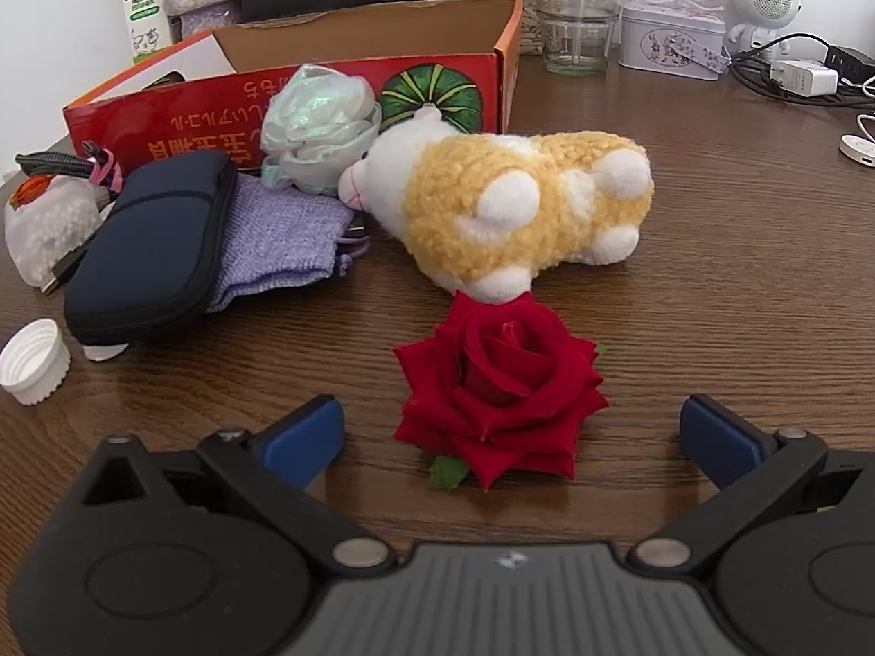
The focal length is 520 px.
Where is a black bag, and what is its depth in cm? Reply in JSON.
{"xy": [149, 271], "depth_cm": 15.9}
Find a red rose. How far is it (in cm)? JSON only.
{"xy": [503, 384], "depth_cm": 12.7}
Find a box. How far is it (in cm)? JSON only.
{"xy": [202, 93], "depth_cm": 24.7}
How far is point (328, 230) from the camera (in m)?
0.206
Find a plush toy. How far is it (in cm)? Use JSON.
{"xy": [483, 209], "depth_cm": 16.4}
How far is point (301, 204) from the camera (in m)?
0.228
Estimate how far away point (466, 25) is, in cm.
42.7
